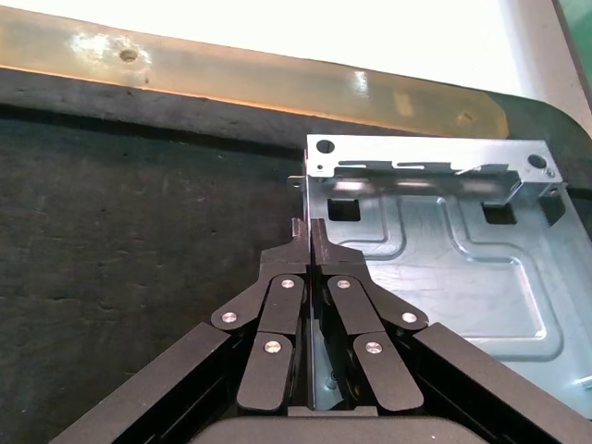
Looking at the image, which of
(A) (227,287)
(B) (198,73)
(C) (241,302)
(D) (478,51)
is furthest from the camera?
(D) (478,51)

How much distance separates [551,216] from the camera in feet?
0.602

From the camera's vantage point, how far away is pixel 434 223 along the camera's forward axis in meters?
0.180

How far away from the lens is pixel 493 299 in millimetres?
168

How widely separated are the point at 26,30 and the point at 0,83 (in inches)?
1.65

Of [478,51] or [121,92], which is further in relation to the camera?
[478,51]

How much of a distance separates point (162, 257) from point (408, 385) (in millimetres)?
111

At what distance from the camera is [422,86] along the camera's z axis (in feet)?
0.778

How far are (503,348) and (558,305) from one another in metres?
0.032

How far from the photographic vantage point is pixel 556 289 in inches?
6.72

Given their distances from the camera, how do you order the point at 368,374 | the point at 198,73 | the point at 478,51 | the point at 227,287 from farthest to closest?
the point at 478,51
the point at 198,73
the point at 227,287
the point at 368,374

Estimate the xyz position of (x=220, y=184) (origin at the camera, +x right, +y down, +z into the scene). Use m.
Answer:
(-0.033, -0.016, 0.177)

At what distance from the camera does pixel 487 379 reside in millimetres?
80

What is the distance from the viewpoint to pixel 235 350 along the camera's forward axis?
0.096 m

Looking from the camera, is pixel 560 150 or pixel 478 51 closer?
pixel 560 150

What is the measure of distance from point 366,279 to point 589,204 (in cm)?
18.3

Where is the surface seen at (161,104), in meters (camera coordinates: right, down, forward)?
(-0.060, -0.053, 0.179)

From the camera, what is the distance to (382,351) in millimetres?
87

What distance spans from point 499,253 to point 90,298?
0.168 metres

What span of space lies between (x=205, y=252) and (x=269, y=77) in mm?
103

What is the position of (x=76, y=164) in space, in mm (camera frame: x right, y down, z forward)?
(-92, -24, 164)

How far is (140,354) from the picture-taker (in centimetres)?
14.2

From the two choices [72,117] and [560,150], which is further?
[560,150]
